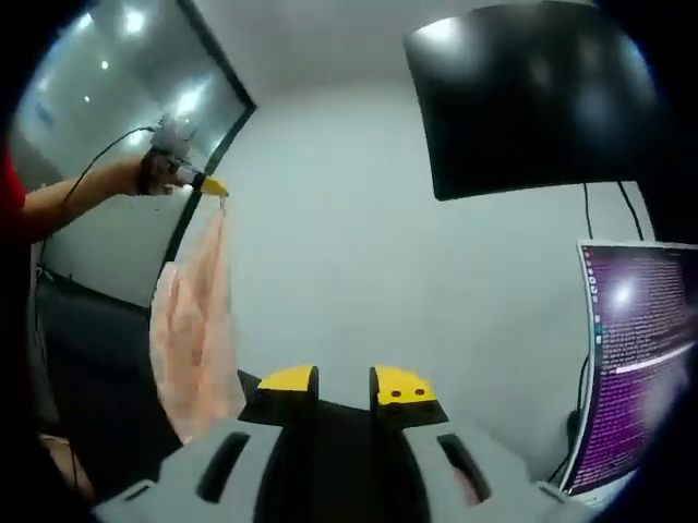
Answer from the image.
Distance between the surface at 341,298 and the plain white wall near 360,262 please
Use metres.
~0.134 m
Quick one: depth of the plain white wall near 360,262? Use metres.
~0.769 m
Compute the depth of the surface at 297,151 in camera coordinates. Use metres.
~1.042 m
From the camera, how far is the surface at 392,100? Use metres.
~1.051 m
Of the surface at 304,155 and the surface at 341,298, which is a longer way from the camera?
The surface at 304,155
